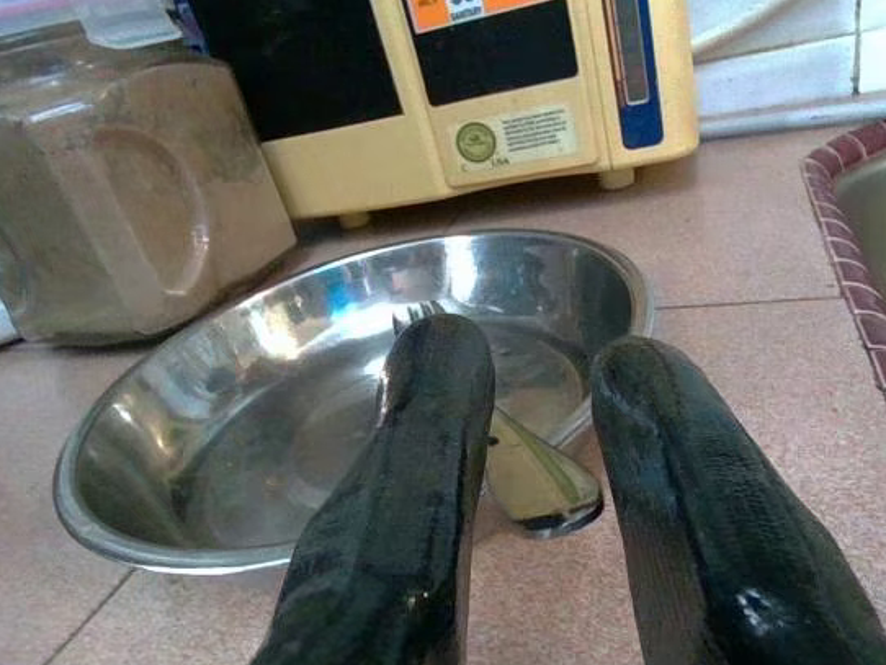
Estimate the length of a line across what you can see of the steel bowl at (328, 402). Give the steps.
True size ≈ 16.1 cm
Edges: (58, 512), (641, 277)
Size in pixels = √((641 − 58)² + (512 − 277)²) = 629 px
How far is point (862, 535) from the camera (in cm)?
13.5
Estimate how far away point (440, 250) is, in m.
0.245
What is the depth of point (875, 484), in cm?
14.6
